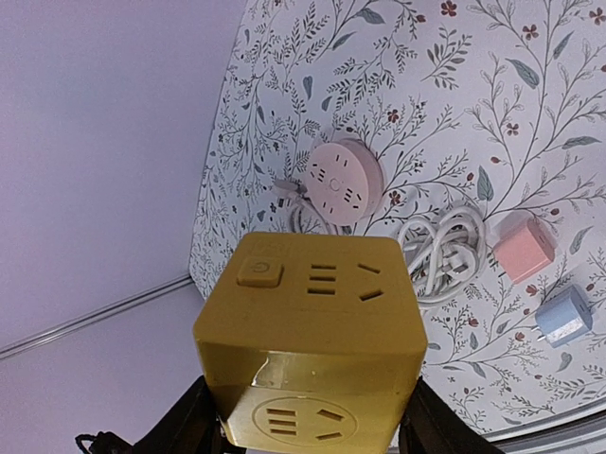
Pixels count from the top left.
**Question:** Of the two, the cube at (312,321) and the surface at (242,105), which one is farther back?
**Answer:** The surface at (242,105).

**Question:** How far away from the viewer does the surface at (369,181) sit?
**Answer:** 13.4 inches.

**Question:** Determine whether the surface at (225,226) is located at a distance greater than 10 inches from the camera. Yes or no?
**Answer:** Yes.

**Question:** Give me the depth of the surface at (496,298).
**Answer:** 11.2 inches.

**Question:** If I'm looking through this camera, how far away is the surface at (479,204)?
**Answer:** 10.9 inches.

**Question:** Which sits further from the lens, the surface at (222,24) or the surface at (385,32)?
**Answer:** The surface at (222,24).

